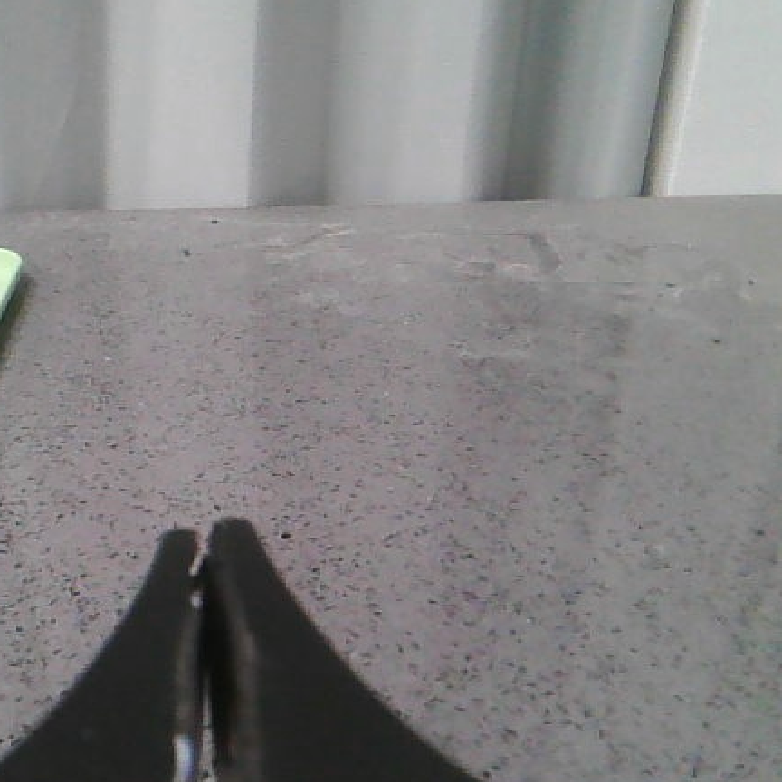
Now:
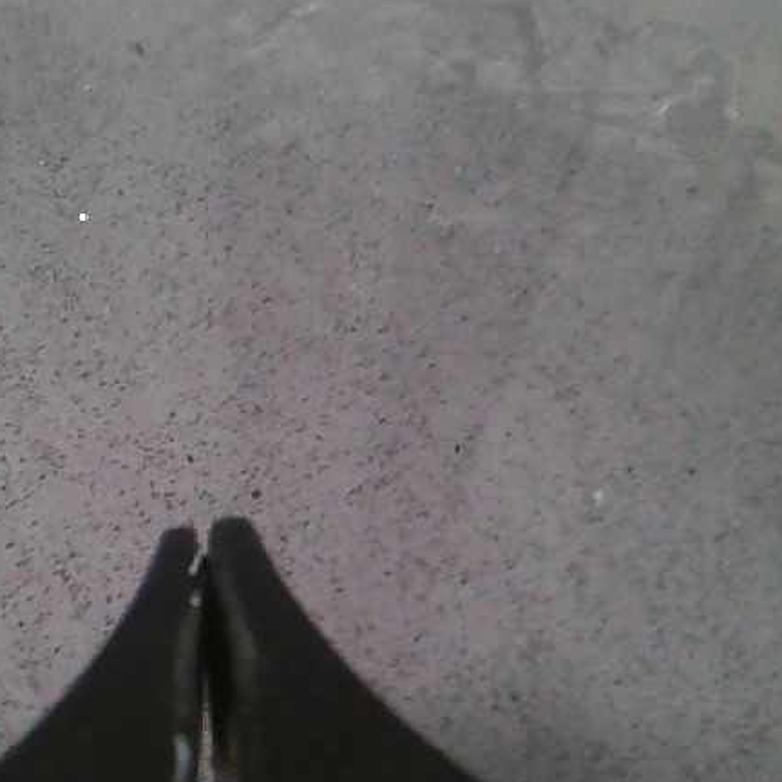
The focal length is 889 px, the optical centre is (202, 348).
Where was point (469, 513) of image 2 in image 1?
[519, 557]
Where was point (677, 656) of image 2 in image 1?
[778, 683]
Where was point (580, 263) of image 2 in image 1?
[614, 384]
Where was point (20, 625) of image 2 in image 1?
[19, 630]
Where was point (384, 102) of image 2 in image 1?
[410, 284]
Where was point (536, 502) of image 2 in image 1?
[593, 551]
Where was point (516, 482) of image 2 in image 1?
[569, 535]
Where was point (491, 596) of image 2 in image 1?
[551, 625]
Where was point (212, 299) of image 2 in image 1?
[244, 399]
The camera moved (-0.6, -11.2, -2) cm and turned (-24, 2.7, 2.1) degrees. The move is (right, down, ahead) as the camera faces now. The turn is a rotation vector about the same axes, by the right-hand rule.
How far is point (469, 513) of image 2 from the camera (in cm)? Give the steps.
Same point in image 1: (519, 557)
Lens distortion: small
With the camera's turn undone = (519, 557) rotated by (24, -2.7, -2.1) degrees = (471, 168)
Parallax in y = 168 − 513 = -345 px
Pixels from centre = 168 − 348 = -180 px
Depth = (focal length × move down − pixels from centre × move ahead) / parallax = (889 × (-11.2) − (-180) × (-2)) / (-345) = (-9956.8 − 360) / (-345) = -10316.8 / (-345) = 29.9 cm
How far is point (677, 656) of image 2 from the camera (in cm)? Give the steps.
Same point in image 1: (778, 683)
Lens distortion: small
With the camera's turn undone = (778, 683) rotated by (24, -2.7, -2.1) degrees = (694, 274)
Parallax in y = 274 − 656 = -382 px
Pixels from centre = 274 − 348 = -74 px
Depth = (focal length × move down − pixels from centre × move ahead) / parallax = (889 × (-11.2) − (-74) × (-2)) / (-382) = (-9956.8 − 148) / (-382) = -10104.8 / (-382) = 26.5 cm
